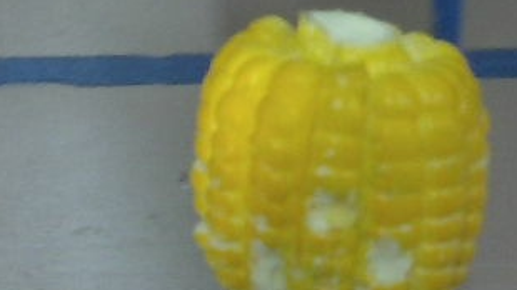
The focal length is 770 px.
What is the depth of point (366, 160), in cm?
13.4
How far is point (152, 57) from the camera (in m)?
0.242
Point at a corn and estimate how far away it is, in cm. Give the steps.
Position in the image: (339, 172)
Edge pixels: (200, 223), (481, 223)
Size in the image = 481 - 200 = 281 px
Actual size ≈ 5.1 cm
Depth = focal length * actual size / size in the image = 770 * 5.1 / 281 = 14.0 cm
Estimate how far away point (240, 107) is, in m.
0.137
